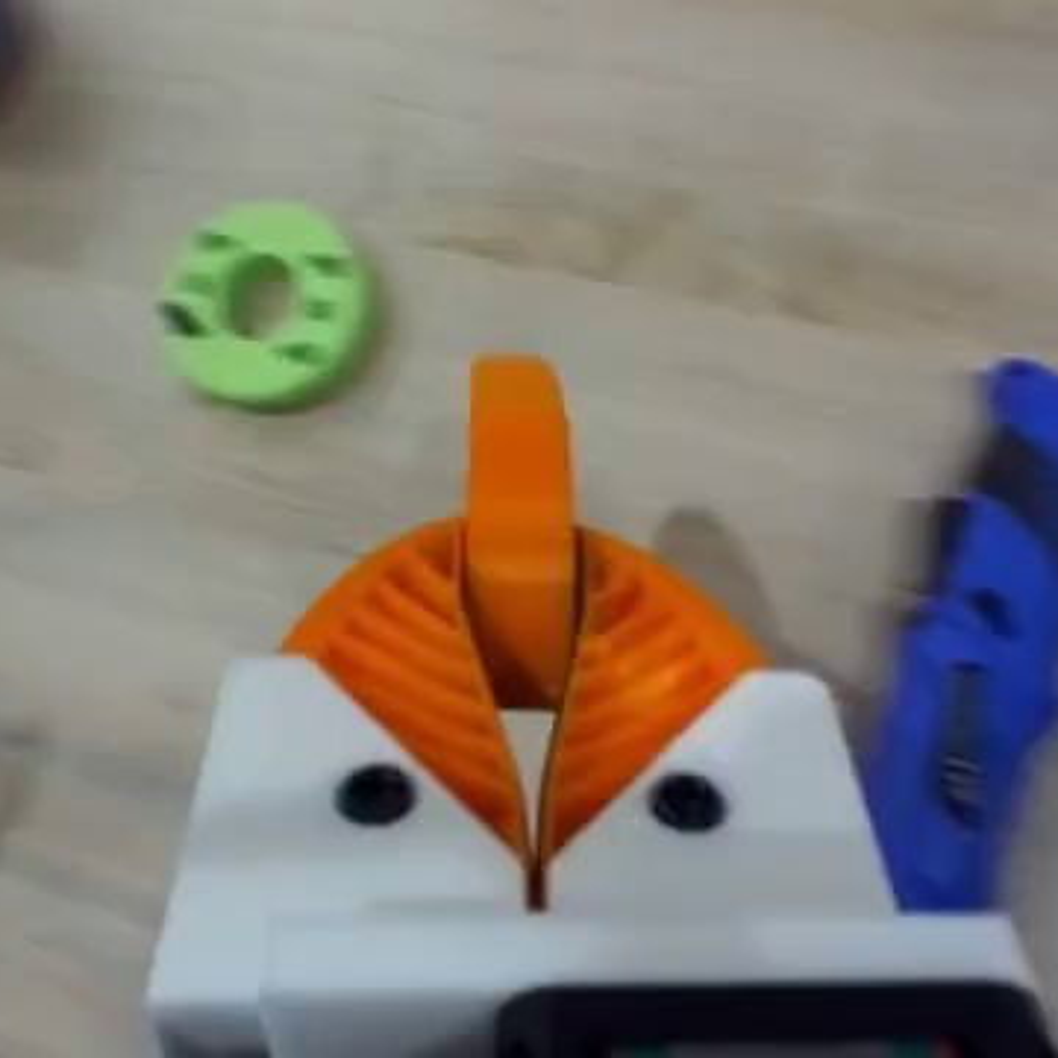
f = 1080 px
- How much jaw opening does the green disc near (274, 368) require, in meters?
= 0.089
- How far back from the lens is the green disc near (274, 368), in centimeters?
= 44.0
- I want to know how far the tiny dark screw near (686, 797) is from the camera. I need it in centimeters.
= 13.9
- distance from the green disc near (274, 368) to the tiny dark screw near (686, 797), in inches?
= 13.3
